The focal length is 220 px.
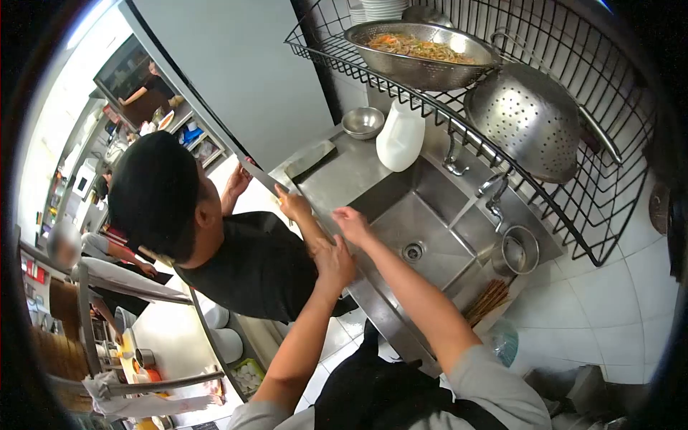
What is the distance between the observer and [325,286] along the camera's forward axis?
1.394 ft

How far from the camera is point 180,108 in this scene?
1457mm

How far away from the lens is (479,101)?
0.266 meters

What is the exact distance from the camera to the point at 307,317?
38.8 centimetres

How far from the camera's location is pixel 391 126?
61.4 cm

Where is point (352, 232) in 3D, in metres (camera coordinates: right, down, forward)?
(0.010, 0.014, 0.514)

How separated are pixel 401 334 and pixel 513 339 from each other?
60.9 centimetres

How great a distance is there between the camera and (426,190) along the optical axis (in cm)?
97.0

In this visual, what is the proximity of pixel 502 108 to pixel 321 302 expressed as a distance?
44.5 centimetres

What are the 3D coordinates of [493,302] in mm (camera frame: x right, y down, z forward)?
(439, 229, 528)

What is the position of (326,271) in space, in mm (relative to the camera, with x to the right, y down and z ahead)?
(-47, 94, 451)

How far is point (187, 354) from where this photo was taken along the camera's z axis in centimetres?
59.8

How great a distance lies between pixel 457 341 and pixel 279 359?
0.311 metres

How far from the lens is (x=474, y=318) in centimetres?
52.0

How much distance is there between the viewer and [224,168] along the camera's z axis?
1778 mm

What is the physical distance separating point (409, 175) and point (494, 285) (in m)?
0.630
